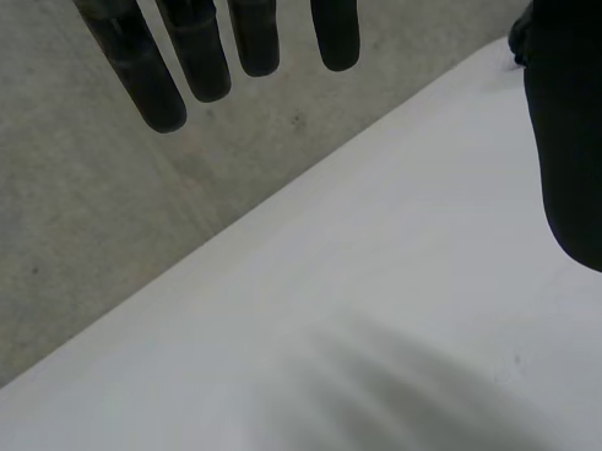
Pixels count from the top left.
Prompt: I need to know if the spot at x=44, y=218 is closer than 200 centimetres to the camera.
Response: Yes

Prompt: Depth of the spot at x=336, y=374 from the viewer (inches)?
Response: About 11.2 inches

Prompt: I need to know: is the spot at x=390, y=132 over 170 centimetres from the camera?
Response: No

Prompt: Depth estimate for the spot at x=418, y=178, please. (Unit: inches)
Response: About 18.7 inches

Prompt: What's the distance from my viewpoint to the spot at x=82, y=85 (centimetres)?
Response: About 64.1 centimetres

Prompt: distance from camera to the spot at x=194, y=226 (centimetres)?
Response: About 72.0 centimetres

